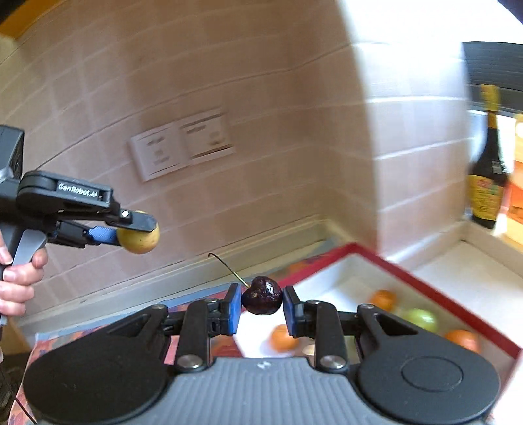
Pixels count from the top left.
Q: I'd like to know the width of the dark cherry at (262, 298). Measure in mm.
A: 20 mm
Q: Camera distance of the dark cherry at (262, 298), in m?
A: 0.128 m
